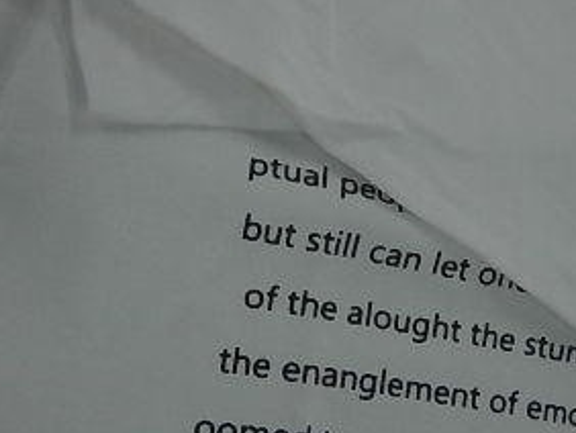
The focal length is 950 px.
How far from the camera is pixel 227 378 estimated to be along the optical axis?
1.033ft

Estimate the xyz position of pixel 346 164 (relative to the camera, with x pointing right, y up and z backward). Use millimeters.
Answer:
(21, 18, -335)

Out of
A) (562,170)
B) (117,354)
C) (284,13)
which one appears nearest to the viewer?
(117,354)

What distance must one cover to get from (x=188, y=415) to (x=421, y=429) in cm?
8.3

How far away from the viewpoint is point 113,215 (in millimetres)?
311

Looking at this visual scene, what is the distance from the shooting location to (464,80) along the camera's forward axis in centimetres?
35.3

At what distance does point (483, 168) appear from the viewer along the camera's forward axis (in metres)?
0.350

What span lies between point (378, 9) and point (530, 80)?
2.58 inches

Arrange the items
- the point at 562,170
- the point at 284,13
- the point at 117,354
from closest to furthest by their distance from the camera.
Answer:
the point at 117,354, the point at 284,13, the point at 562,170

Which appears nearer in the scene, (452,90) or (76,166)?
(76,166)

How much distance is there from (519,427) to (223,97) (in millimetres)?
159

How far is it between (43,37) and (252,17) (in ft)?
0.231

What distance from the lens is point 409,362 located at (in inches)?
13.15

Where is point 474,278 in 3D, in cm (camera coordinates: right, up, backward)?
(6.8, -2.3, -34.4)

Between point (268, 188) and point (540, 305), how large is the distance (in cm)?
11.2

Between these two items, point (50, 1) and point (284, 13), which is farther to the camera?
point (284, 13)

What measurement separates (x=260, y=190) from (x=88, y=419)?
9.4cm

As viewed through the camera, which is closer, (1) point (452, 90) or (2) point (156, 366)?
(2) point (156, 366)

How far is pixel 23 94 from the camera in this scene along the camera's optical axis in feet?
1.013

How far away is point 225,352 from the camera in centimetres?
31.6

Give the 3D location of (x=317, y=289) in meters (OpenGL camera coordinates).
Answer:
(0.010, -0.025, -0.328)

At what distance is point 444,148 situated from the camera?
0.346 meters

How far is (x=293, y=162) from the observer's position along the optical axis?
1.089 feet
